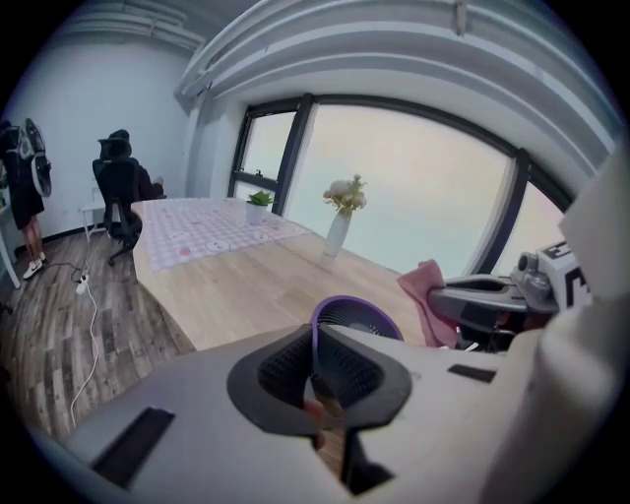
the surface at column 181, row 231 depth estimate - 436 mm
depth reading for the surface at column 306, row 120 - 1071 mm
the surface at column 335, row 141 camera range - 1045 mm
how much farther the surface at column 353, row 238 is than the surface at column 253, row 267 - 736 mm
measured depth of the surface at column 352, row 221 - 1116 mm
